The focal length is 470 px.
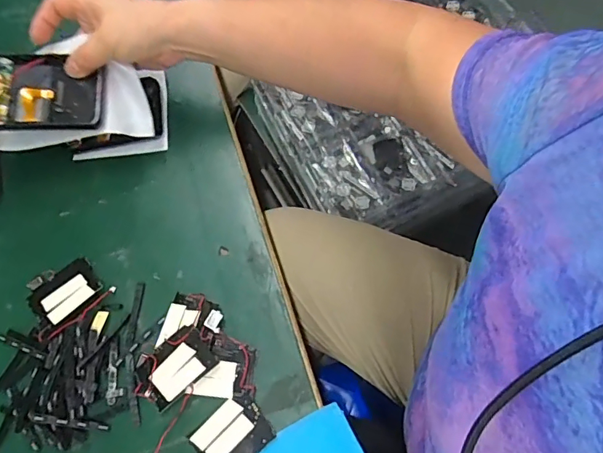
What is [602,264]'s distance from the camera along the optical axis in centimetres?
21.5

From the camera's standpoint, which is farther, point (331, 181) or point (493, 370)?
point (331, 181)

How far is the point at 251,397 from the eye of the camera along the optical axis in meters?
0.403

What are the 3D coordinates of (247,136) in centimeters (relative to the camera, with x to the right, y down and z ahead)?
(-12.4, -20.5, 107.9)

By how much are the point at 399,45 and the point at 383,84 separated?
0.034 meters

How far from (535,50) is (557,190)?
0.304 feet

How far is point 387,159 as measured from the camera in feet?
2.341

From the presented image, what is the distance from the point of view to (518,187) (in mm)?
264

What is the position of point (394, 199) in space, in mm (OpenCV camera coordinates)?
(138, -40, 699)

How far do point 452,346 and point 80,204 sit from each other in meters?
0.378

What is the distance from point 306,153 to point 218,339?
39.0cm

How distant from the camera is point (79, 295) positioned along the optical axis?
430 mm

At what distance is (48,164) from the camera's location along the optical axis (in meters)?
0.491

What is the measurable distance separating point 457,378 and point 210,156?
1.037ft

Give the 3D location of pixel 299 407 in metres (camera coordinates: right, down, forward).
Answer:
(-0.001, 0.155, 0.405)

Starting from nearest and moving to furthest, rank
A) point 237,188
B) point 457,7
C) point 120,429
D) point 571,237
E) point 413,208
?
point 571,237, point 120,429, point 237,188, point 413,208, point 457,7

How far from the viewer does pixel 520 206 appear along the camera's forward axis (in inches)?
10.49

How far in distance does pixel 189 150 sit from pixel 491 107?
310mm

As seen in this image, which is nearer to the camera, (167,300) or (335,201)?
(167,300)

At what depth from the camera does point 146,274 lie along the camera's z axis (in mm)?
448

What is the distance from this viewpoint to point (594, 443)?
0.225 m

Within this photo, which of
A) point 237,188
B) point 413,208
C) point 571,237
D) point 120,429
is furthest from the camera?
point 413,208

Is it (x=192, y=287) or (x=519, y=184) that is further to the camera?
(x=192, y=287)
